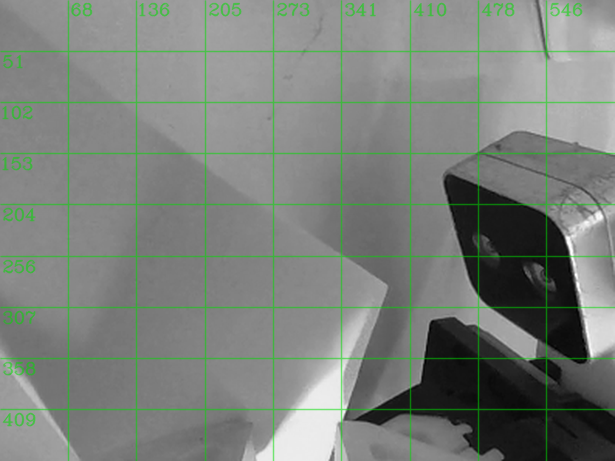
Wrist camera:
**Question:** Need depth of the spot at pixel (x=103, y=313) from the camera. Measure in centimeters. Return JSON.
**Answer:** {"estimate_cm": 8.3}

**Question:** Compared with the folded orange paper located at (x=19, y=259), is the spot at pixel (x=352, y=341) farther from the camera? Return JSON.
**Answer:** {"estimate": true}

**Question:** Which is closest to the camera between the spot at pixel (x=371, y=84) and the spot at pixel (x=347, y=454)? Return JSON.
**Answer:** {"estimate": "spot at pixel (x=347, y=454)"}

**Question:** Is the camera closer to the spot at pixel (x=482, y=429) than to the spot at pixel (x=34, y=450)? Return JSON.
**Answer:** {"estimate": false}

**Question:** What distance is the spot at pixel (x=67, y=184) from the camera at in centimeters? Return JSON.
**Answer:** {"estimate_cm": 7.8}

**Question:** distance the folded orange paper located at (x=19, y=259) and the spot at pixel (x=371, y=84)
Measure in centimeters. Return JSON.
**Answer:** {"estimate_cm": 12.6}

